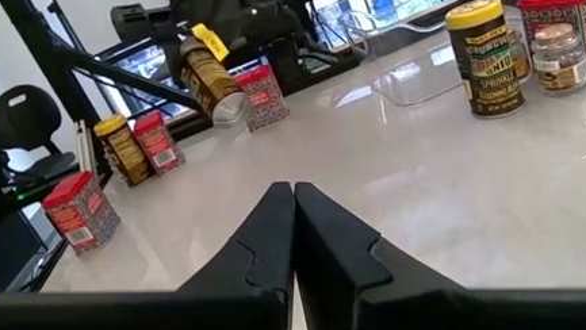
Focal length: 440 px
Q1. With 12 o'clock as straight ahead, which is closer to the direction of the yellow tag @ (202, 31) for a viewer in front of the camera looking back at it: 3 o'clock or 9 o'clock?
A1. 3 o'clock

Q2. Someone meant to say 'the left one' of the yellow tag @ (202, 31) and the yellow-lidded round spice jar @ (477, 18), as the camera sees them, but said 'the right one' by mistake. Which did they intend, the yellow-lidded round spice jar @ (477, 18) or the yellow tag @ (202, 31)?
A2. the yellow tag

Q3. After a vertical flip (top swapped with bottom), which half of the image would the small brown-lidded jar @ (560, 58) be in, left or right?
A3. right

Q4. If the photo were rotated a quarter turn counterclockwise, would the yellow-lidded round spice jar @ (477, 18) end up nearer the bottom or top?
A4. top

